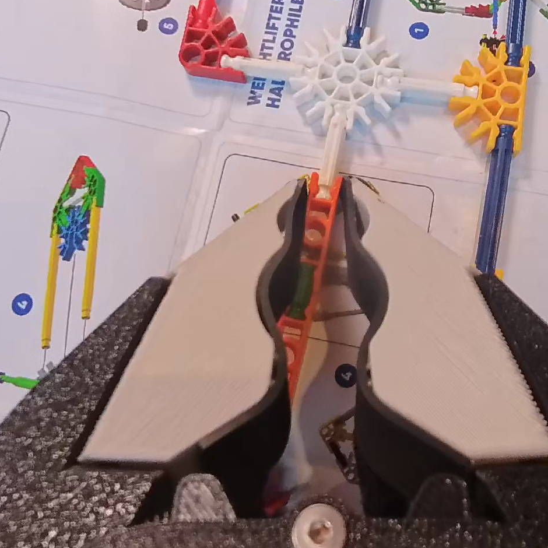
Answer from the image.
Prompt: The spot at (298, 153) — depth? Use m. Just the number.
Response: 0.155

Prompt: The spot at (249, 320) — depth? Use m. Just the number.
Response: 0.088

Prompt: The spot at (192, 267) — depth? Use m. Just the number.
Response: 0.103

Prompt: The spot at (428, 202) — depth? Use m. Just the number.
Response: 0.145

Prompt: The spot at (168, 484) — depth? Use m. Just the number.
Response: 0.066

